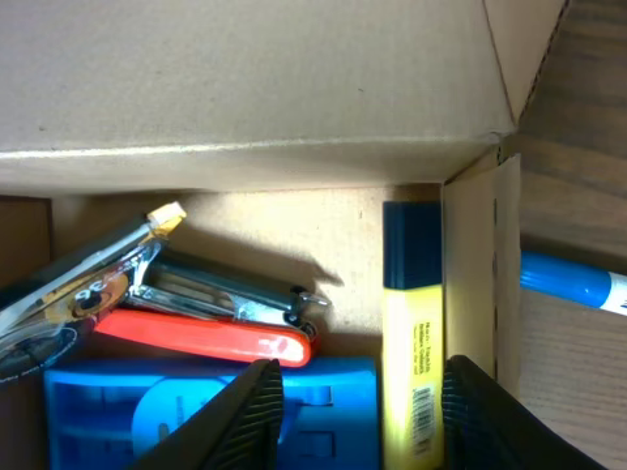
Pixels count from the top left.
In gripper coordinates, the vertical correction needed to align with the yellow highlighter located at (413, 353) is 4.0 centimeters down.
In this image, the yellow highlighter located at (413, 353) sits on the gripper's right.
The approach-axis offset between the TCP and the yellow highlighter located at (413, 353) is 5.9 centimeters.
